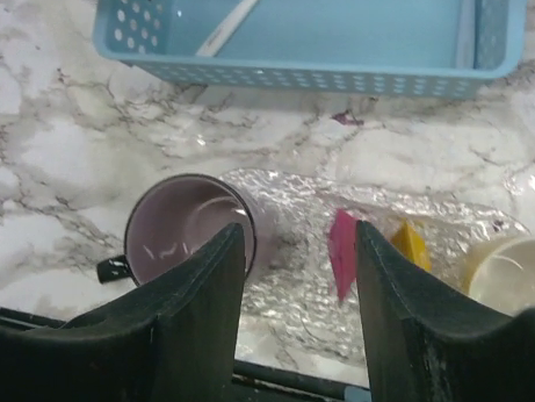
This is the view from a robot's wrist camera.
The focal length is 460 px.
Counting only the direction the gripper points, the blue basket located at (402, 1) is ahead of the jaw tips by 28 cm.
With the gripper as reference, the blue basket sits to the right.
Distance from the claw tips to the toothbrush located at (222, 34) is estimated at 30 cm.
